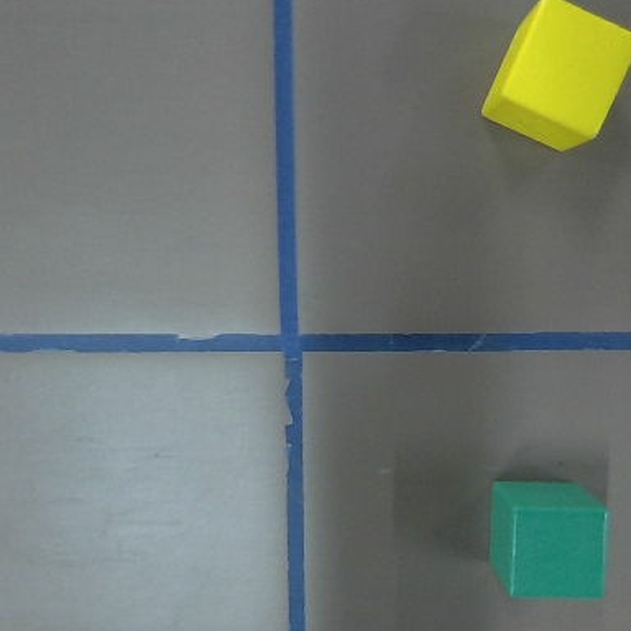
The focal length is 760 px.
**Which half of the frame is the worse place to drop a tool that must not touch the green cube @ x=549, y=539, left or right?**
right

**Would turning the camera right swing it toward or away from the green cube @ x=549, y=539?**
toward

